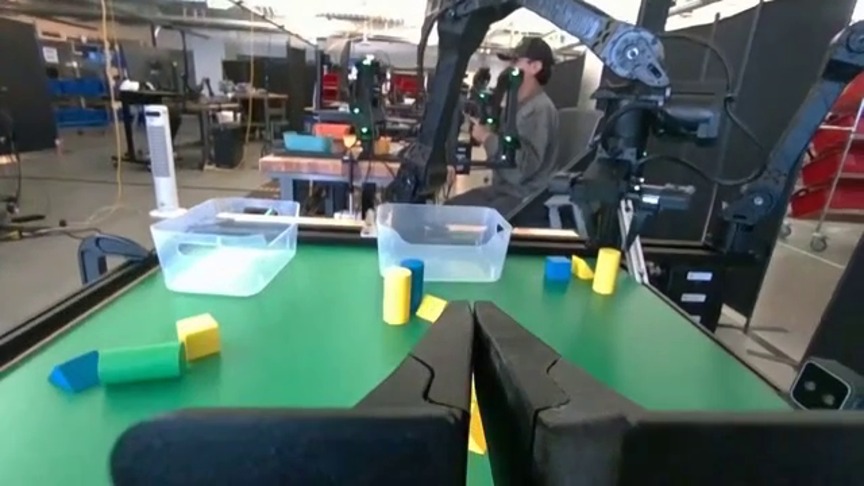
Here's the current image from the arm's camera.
To group a napkin with the green cylinder at (139, 363), which side of the photo, right or left, should it be placed on?
[A] left
[B] right
Answer:
A
Is there more horizontal room between the yellow cube at (196, 328) and the left edge of the photo than between it and the right edge?
[A] no
[B] yes
Answer:
A
